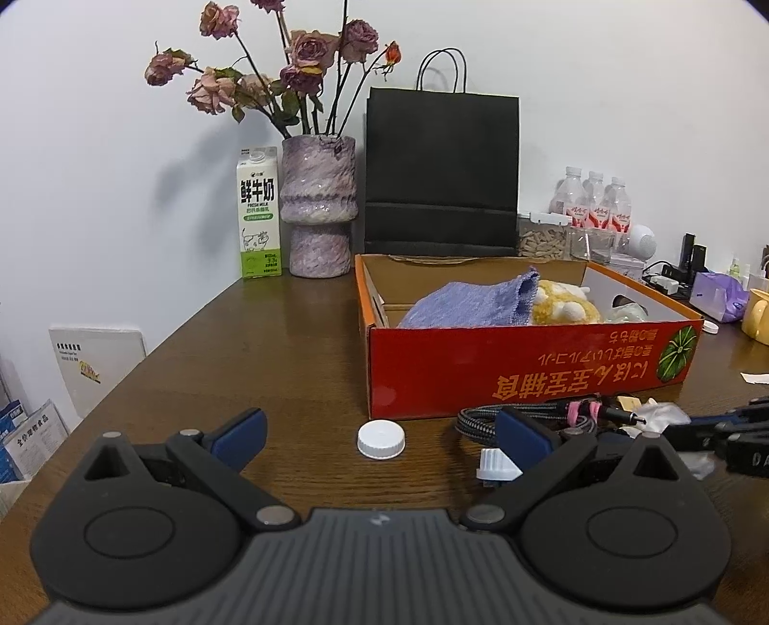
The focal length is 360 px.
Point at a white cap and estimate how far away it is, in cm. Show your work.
Position in the image: (381, 439)
Opposite edges: (356, 440), (405, 440)
Apparent size = 405 − 356 = 49 px
Actual size ≈ 3.0 cm
Distance = focal length × actual size / apparent size = 360 × 3.0 / 49 = 22.0 cm
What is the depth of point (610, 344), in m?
0.237
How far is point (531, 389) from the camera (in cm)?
24.6
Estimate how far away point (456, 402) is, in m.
0.243
